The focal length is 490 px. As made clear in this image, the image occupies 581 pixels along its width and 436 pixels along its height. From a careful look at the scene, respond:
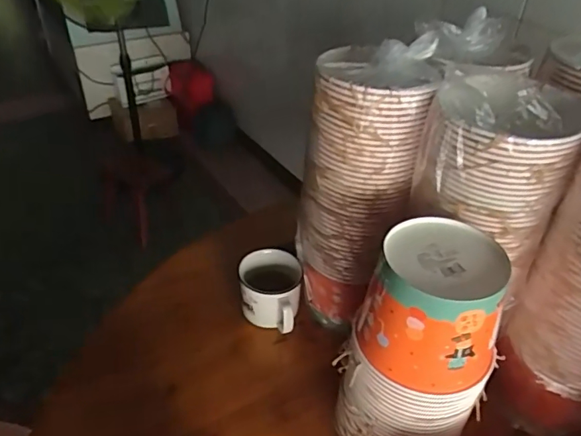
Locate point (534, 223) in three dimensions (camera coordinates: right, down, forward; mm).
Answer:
(278, 6, 557)

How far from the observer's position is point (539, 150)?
0.497m

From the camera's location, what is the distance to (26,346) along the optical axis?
5.657 feet

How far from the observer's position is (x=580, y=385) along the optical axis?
0.596m

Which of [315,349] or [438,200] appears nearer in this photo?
[438,200]

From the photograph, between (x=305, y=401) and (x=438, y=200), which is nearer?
(x=438, y=200)

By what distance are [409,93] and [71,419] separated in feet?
2.001

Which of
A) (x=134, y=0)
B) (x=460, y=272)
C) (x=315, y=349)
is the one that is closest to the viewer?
(x=460, y=272)

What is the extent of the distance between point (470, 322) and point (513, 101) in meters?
0.234

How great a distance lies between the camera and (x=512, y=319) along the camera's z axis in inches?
25.51

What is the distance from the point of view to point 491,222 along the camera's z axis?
566 millimetres

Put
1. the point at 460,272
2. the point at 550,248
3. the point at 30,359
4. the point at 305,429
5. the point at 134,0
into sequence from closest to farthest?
the point at 460,272, the point at 550,248, the point at 305,429, the point at 30,359, the point at 134,0

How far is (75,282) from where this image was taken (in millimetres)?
1876

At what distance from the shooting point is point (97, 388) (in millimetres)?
710

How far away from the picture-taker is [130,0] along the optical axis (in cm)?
241.3

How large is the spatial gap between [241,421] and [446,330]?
0.374 m

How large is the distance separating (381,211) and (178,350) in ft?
1.383

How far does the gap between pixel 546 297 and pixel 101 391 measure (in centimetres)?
60.8

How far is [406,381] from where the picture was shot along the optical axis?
53.4 centimetres

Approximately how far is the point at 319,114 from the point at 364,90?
77 mm

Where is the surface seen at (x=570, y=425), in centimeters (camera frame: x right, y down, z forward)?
(37.9, 28.0, 66.3)

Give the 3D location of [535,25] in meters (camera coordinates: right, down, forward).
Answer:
(0.581, -0.456, 1.161)

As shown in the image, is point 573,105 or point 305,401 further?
point 305,401
